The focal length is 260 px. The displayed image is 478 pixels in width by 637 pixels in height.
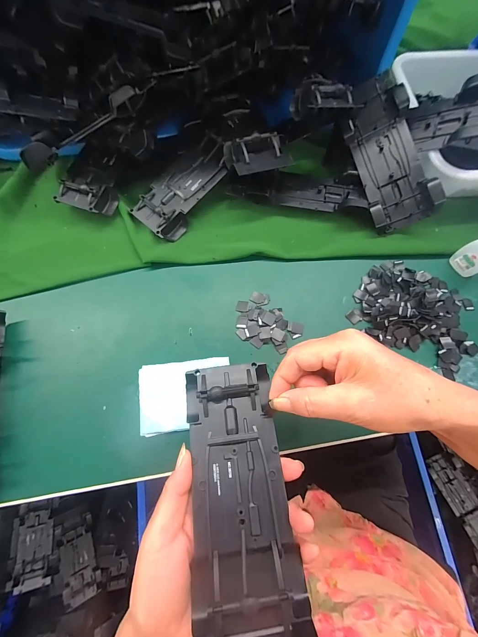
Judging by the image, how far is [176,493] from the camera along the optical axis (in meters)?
0.185

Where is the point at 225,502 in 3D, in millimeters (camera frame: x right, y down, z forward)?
(-9, 133, 189)

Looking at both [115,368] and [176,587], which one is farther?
[115,368]

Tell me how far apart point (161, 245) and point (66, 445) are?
253 mm

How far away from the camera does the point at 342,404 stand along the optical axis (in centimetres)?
17.4

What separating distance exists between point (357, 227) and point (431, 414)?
0.276m

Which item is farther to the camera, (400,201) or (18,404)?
(400,201)

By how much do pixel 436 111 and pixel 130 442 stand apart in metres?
0.542

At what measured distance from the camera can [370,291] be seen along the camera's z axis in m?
0.323

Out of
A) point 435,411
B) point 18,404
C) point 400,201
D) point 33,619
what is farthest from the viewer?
point 33,619

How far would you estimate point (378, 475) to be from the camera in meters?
0.400

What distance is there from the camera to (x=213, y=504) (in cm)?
18.8

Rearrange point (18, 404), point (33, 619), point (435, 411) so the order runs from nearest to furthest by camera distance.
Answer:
point (435, 411)
point (18, 404)
point (33, 619)

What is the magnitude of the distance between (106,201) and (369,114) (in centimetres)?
36.8

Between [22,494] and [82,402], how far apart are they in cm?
9.7

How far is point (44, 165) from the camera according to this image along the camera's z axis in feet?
1.273

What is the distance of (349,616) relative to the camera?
0.671 ft

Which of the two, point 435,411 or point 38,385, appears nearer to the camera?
point 435,411

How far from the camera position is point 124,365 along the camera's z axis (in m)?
0.297

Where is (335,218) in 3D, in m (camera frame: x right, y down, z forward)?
(0.134, -0.140, 0.363)

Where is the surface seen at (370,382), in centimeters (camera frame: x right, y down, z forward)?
(8.6, 4.2, 17.0)

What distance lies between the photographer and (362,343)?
0.579ft

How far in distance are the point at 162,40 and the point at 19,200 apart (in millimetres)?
284
